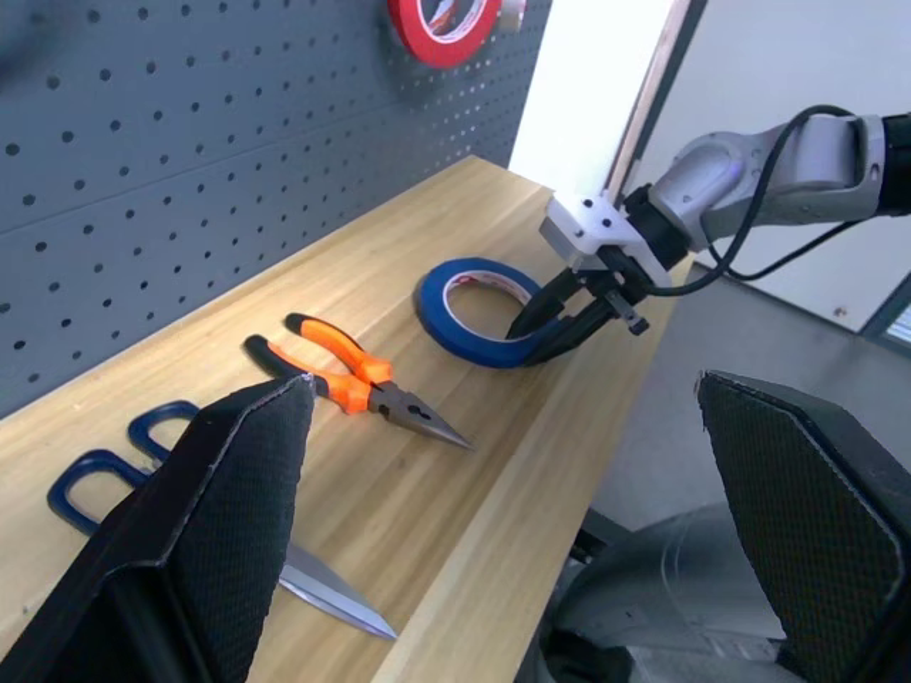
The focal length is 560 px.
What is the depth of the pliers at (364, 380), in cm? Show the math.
True span ~ 4.1 cm
Opposite edges: (348, 412), (377, 358)
Span in pixels = sqrt((377 - 348)**2 + (412 - 358)**2) = 61 px
Depth = focal length * true span / span in pixels = 560 * 4.1 / 61 = 37.6 cm
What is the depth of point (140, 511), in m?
0.061
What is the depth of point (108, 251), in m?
0.327
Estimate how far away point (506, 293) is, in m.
0.489
